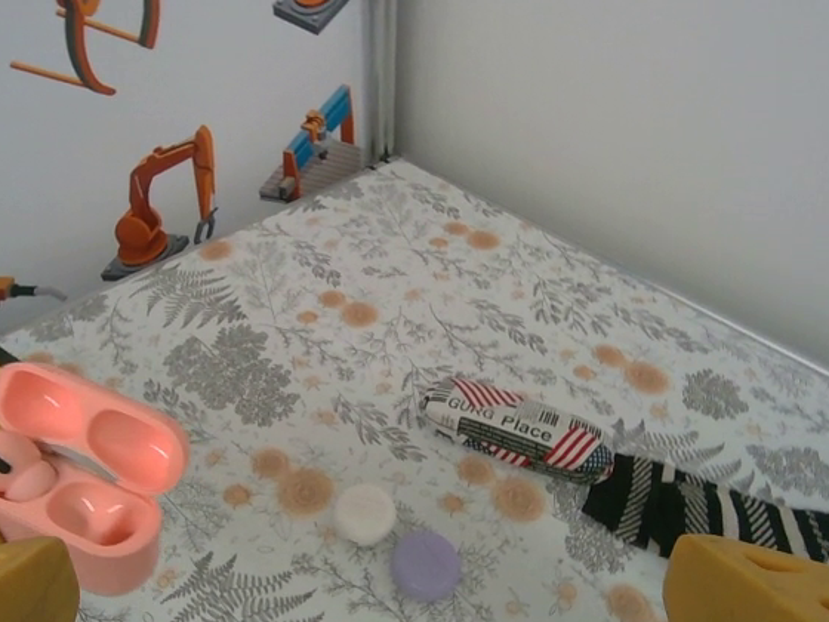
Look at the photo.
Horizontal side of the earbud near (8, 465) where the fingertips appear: right
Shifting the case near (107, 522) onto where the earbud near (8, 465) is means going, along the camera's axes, 1.0 inches to the left, 0.6 inches up and 0.1 inches back.
